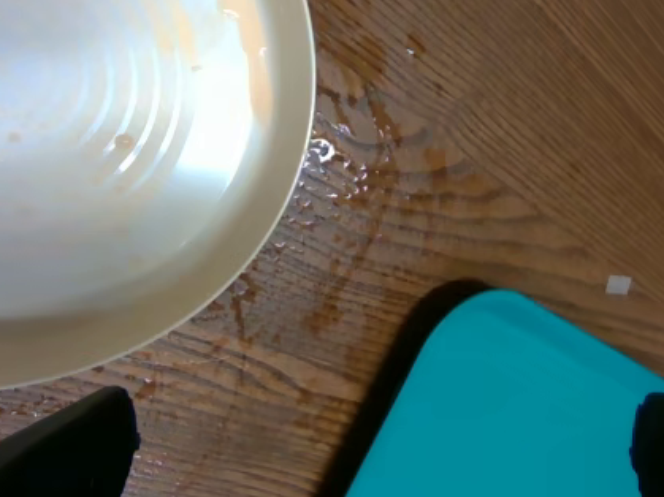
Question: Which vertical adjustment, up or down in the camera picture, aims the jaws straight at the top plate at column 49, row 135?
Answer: Go up to aim at the top plate at column 49, row 135.

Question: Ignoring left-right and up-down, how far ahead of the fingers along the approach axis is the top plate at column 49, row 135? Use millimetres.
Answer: 92 mm forward.

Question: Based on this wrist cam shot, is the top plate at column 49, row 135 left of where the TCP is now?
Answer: Yes.

